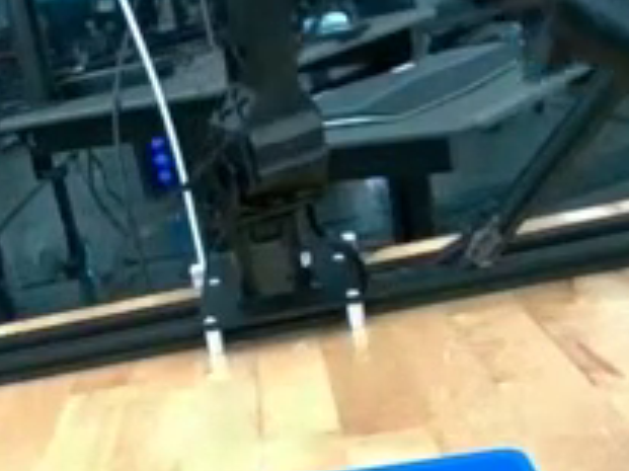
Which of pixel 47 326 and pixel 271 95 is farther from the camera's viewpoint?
pixel 47 326

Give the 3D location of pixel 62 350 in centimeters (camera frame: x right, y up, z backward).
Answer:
(-20.6, -9.3, -78.2)

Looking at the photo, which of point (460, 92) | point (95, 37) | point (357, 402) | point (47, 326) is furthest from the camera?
point (95, 37)

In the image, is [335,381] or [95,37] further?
[95,37]

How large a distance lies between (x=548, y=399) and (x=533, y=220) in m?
0.30

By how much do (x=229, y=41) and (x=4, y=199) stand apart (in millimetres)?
2703

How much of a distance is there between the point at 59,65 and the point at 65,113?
0.16 meters

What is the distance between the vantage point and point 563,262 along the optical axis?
0.78 m

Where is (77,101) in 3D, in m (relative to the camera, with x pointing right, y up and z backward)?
(-0.369, 0.209, -1.523)

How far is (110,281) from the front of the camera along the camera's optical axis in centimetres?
327.8

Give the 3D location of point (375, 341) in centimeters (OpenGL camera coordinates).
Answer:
(4.0, -7.6, -71.7)

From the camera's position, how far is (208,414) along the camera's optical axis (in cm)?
63.3

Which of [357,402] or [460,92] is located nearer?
[357,402]

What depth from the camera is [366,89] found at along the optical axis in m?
1.46

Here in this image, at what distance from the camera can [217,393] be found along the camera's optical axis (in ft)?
2.19

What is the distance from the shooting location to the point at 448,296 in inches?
30.65

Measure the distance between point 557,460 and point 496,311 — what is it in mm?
229

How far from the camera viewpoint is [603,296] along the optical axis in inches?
28.83

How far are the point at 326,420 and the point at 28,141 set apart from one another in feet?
3.46

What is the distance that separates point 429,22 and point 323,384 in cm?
118.4

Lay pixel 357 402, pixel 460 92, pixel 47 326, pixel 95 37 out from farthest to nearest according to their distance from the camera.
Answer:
pixel 95 37
pixel 460 92
pixel 47 326
pixel 357 402

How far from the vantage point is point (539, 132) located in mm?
1209

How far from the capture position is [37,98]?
157.9 cm
